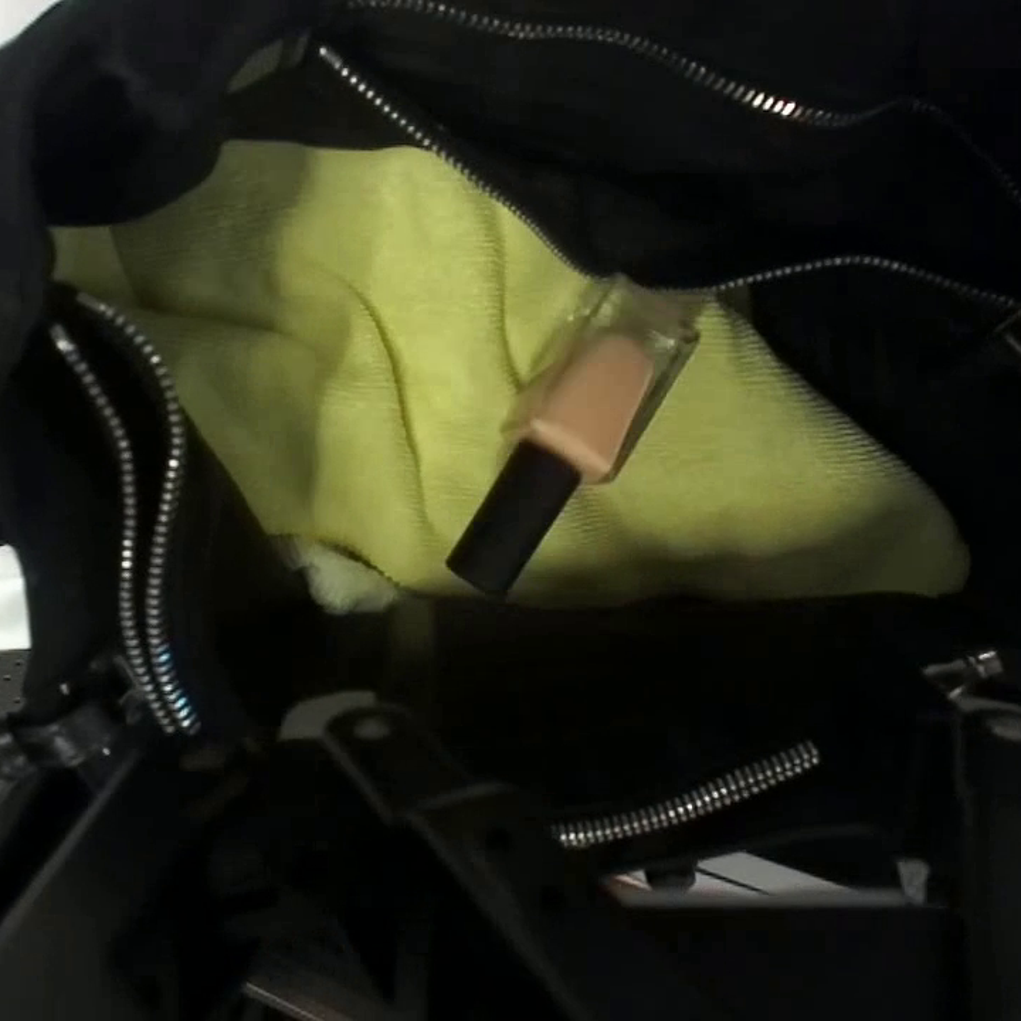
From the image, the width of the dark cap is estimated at 1.8 cm.
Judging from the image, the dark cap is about 3.9 cm long.
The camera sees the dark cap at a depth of 26.0 cm.
